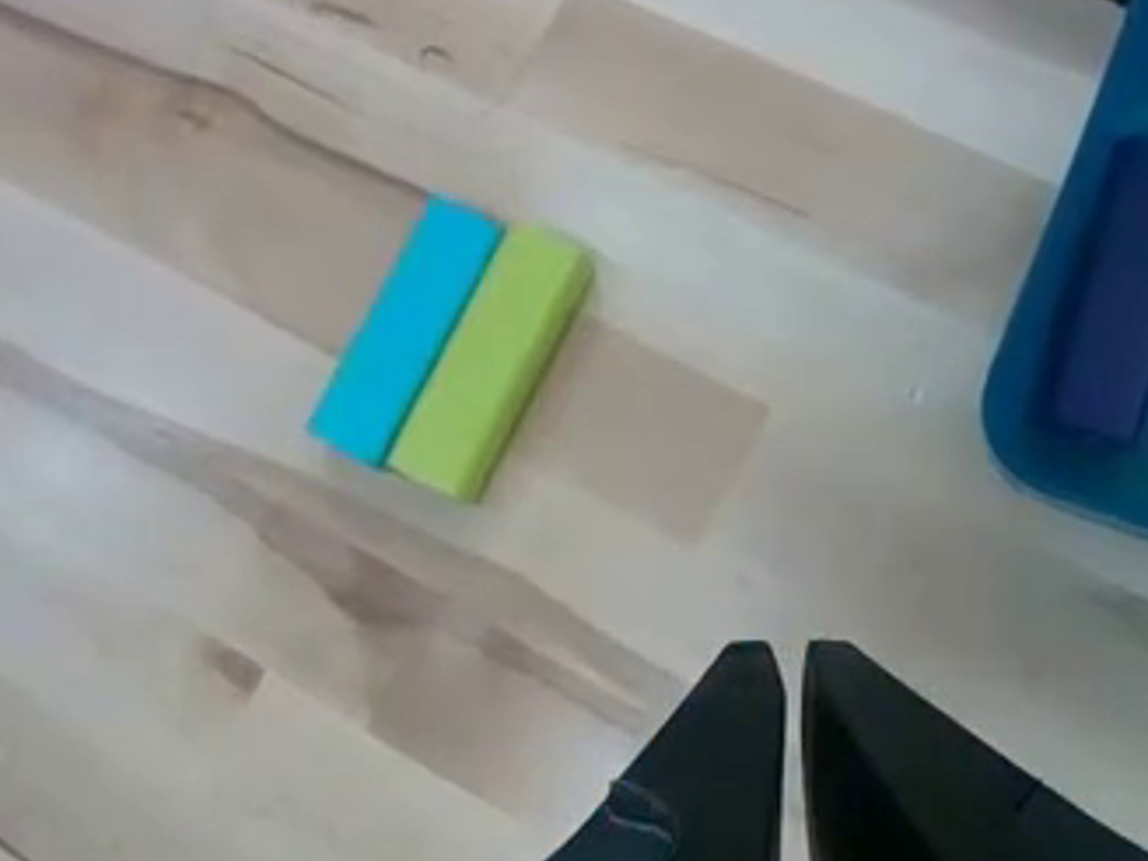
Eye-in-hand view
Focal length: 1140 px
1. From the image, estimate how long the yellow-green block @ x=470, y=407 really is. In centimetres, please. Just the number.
7.5
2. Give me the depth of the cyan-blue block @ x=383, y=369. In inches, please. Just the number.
12.4
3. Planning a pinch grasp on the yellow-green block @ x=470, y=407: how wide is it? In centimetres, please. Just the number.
2.6
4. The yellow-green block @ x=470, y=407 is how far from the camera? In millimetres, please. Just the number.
309
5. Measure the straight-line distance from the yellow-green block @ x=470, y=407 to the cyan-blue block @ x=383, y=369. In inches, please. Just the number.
1.1
